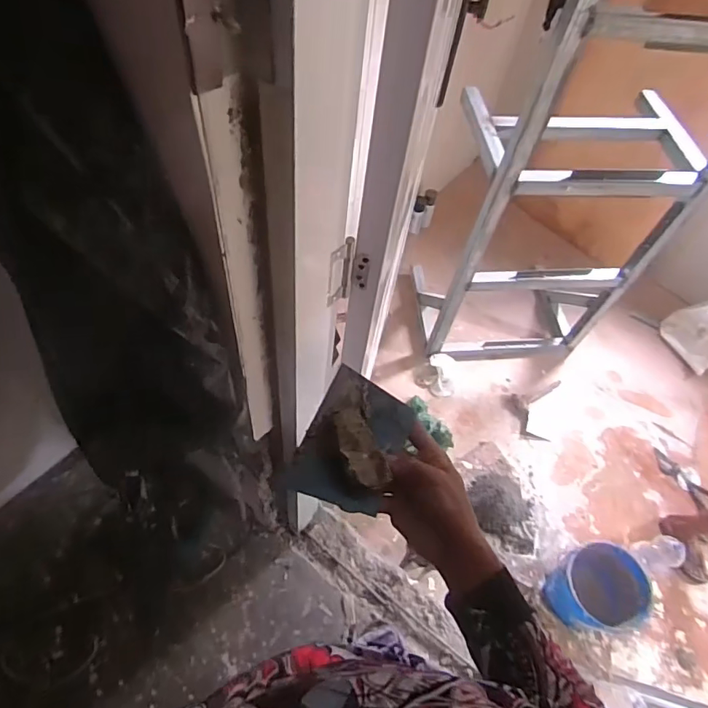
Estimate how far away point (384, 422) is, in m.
0.475
